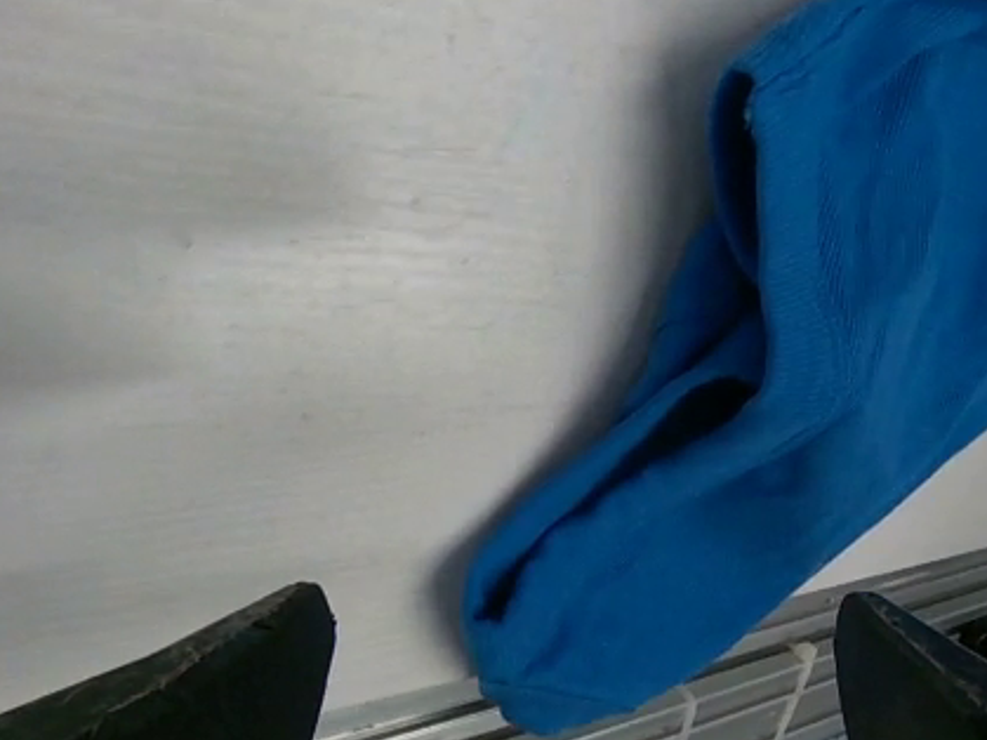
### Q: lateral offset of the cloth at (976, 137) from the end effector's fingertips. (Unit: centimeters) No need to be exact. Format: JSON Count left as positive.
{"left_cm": -11}

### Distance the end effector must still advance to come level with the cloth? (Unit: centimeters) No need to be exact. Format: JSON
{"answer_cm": 17}

